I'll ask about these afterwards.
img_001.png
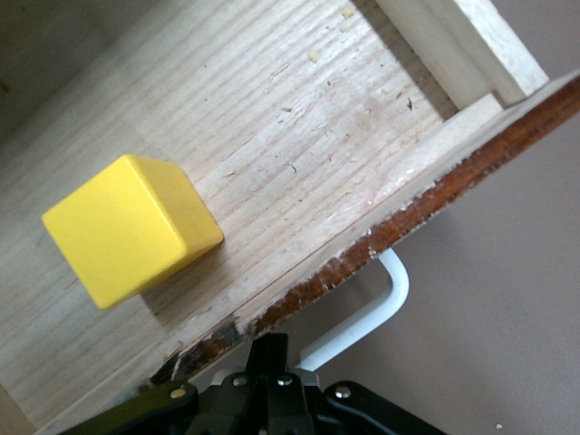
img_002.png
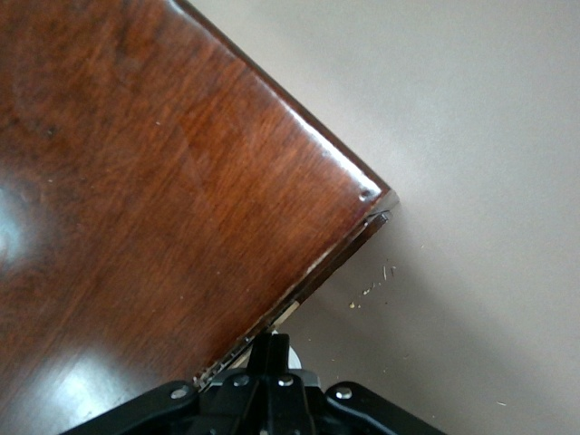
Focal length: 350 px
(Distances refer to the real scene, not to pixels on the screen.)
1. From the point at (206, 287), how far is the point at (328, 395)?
About 53 millimetres.
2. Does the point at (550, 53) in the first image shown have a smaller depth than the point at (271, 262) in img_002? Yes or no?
No.
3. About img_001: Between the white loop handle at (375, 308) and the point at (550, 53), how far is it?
About 263 millimetres.
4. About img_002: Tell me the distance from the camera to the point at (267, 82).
About 111 millimetres.
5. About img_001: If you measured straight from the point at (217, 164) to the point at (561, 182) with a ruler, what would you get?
About 264 millimetres.
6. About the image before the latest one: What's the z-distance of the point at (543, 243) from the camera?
About 275 millimetres.
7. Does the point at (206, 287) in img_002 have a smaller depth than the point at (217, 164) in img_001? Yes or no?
Yes.
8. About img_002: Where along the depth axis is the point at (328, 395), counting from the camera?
About 106 millimetres.
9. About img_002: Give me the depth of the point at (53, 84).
About 136 millimetres.
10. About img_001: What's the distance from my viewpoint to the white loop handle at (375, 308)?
About 155 millimetres.
